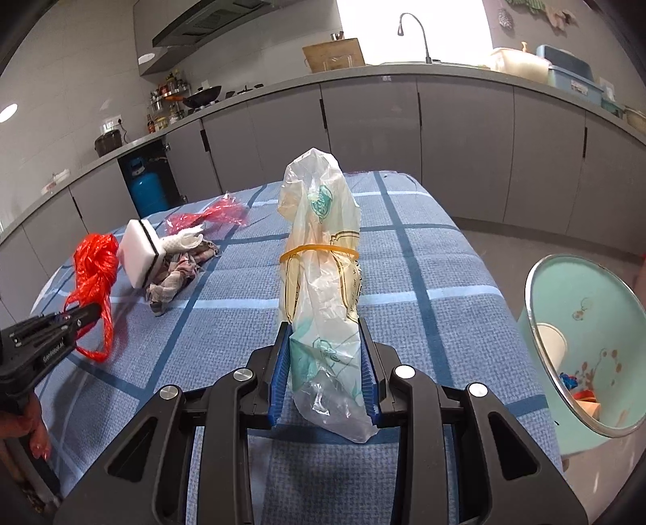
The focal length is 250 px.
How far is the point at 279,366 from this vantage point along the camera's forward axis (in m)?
0.087

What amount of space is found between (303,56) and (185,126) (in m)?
0.934

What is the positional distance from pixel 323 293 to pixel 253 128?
53.28 inches

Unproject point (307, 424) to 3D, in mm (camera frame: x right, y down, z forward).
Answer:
(-7, 90, 121)

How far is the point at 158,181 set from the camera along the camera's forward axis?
156.2 cm

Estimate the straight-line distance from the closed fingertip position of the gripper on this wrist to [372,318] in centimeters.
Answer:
6.1

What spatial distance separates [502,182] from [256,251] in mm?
1112

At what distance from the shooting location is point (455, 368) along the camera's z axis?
0.130 metres

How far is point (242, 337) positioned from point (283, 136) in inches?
47.56

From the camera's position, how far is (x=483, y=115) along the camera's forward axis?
2.345ft

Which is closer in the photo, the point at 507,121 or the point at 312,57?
the point at 507,121

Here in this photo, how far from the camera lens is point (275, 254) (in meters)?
0.265

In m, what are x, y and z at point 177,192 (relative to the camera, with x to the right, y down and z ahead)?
(-1.152, -0.590, 1.728)

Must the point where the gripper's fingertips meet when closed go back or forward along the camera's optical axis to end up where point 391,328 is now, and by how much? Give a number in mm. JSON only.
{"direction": "forward", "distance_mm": 38}

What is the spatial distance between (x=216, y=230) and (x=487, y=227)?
1189mm

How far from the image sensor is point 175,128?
1336 mm

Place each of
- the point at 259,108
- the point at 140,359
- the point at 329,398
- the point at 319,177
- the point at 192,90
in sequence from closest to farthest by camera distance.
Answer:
the point at 329,398
the point at 319,177
the point at 140,359
the point at 259,108
the point at 192,90

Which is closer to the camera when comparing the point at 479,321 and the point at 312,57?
the point at 479,321

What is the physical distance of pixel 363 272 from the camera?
8.58 inches

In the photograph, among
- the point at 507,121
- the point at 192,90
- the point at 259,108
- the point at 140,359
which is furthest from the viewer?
the point at 192,90

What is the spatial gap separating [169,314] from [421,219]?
0.296m

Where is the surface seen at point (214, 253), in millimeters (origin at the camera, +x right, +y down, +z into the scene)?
(-127, -15, 282)

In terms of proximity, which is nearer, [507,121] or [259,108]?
[507,121]

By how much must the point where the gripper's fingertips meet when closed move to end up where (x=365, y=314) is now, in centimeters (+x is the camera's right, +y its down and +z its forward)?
(3.3, 0.0, 5.2)

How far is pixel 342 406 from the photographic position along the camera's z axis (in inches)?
3.98

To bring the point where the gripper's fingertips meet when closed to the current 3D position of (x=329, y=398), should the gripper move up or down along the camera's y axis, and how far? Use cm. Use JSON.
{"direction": "down", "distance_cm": 2.4}

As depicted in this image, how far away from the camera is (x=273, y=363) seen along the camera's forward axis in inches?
3.39
